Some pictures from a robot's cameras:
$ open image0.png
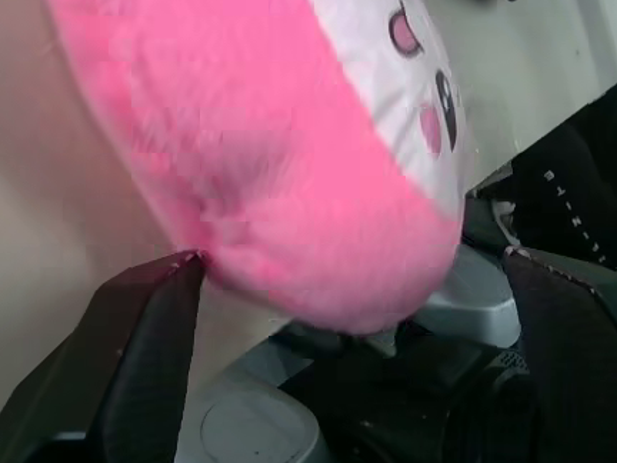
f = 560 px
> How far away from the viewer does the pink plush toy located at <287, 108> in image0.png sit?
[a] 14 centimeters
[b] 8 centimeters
[b] 8 centimeters
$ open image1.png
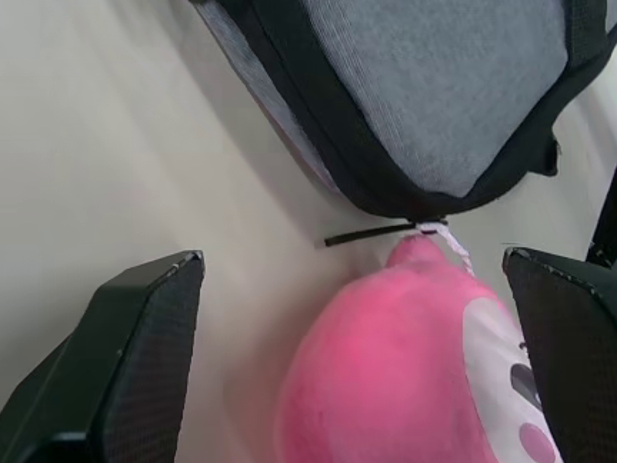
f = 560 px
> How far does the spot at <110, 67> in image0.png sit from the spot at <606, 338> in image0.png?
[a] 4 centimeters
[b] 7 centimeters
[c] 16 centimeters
[b] 7 centimeters
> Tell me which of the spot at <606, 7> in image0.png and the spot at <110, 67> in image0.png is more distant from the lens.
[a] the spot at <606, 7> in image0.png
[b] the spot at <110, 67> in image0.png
[a] the spot at <606, 7> in image0.png
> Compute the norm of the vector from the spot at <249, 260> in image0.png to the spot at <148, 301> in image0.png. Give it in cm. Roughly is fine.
2 centimeters.
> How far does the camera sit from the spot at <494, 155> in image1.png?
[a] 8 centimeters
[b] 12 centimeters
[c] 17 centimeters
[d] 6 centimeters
[c] 17 centimeters
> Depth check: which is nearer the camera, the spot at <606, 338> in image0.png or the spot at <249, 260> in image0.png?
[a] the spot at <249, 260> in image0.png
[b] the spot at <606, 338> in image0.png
[b] the spot at <606, 338> in image0.png
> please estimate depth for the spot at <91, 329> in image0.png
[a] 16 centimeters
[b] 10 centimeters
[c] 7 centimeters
[c] 7 centimeters
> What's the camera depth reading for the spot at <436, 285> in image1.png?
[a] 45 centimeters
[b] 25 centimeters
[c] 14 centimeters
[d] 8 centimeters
[c] 14 centimeters
